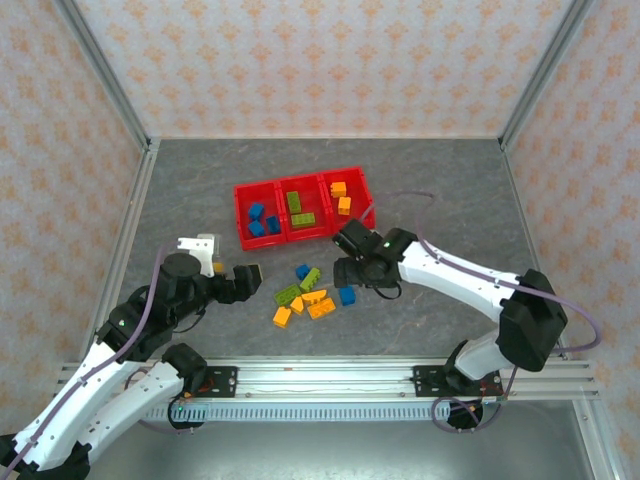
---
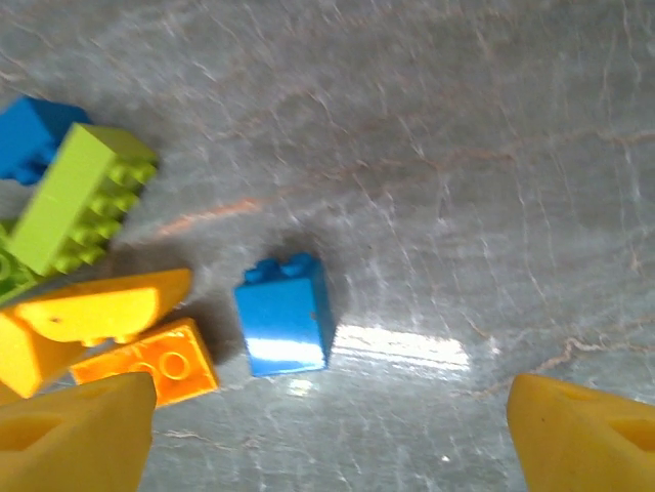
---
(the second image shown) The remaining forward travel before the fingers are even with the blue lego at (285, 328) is 2.3 in.
